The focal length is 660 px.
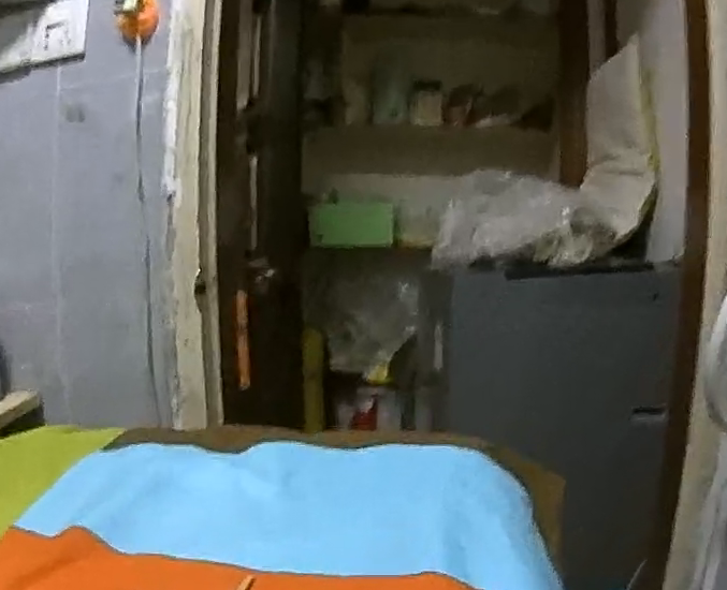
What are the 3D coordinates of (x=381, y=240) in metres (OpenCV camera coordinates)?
(0.052, -0.162, 1.956)

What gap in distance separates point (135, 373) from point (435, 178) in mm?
1439

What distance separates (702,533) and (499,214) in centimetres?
73.5

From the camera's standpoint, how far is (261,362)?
160.5cm

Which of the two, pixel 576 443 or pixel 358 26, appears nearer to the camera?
pixel 576 443

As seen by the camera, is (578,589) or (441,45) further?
(441,45)

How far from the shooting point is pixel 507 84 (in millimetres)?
2041

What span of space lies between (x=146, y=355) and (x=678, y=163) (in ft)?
3.77

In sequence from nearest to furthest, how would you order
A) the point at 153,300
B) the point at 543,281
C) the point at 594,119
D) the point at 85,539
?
the point at 85,539, the point at 153,300, the point at 543,281, the point at 594,119

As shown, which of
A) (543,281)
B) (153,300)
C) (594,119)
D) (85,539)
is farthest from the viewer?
(594,119)

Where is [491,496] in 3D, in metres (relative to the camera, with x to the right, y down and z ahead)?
(0.090, 0.141, 0.444)

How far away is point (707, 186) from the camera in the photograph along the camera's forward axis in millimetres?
829

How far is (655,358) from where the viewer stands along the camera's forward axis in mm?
1177

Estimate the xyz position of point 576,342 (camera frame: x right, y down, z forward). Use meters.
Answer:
(0.388, 0.079, 1.169)

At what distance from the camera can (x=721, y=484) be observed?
2.606ft

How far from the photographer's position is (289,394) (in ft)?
5.53

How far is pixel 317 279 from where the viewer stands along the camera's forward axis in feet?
6.81

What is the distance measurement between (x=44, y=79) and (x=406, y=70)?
4.705 feet

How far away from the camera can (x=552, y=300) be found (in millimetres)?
1162

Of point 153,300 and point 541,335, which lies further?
point 541,335

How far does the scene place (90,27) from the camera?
79.5 centimetres

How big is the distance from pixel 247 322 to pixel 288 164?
1.326 ft

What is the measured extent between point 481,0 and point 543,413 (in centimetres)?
148.0
